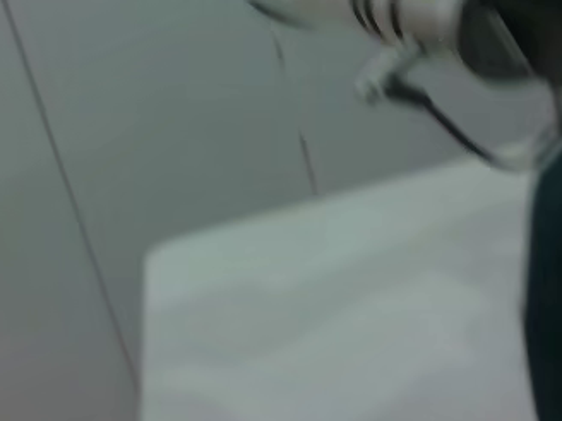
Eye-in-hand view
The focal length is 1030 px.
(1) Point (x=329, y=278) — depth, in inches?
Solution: 26.4in
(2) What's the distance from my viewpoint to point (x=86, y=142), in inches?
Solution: 63.3in
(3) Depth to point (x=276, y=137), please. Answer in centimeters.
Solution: 159.7cm
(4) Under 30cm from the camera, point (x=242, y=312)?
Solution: no
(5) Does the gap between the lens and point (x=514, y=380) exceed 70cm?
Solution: no
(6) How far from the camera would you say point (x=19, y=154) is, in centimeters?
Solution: 162.0cm
